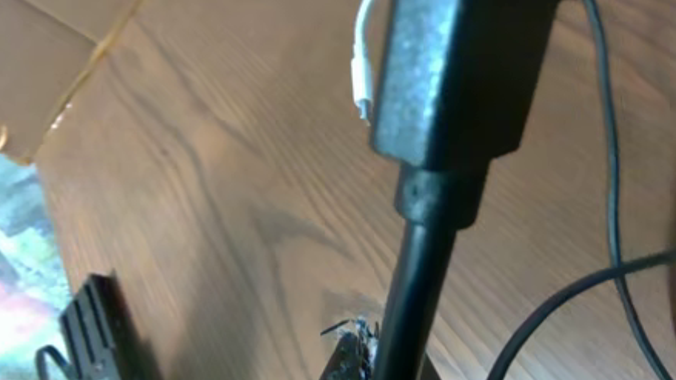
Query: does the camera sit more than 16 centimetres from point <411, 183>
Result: nope
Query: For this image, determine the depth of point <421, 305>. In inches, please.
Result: 2.6 inches
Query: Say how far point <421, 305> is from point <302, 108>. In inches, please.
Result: 14.8 inches
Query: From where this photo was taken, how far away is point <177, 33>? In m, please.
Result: 0.622 metres
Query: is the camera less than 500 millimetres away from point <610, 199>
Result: yep
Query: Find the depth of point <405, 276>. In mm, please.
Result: 66 millimetres
